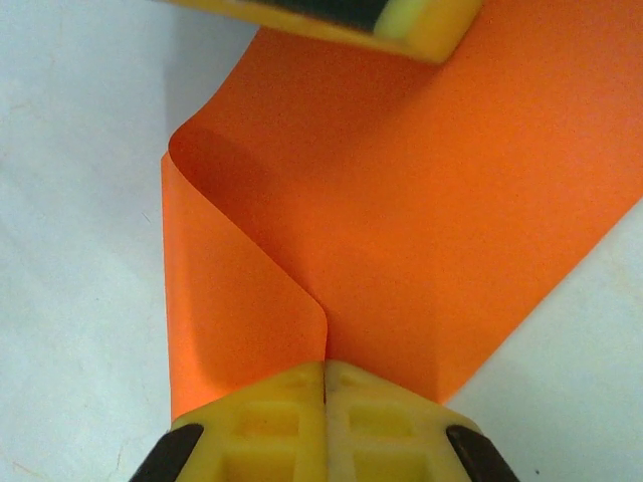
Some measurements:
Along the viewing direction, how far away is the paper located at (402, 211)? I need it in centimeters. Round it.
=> 9 centimeters
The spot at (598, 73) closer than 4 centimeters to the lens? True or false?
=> false
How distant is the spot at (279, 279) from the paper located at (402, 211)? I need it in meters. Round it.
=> 0.03 meters
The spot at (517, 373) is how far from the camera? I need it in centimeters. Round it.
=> 8 centimeters
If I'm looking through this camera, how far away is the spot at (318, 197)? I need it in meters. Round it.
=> 0.10 meters
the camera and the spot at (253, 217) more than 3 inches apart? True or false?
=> true
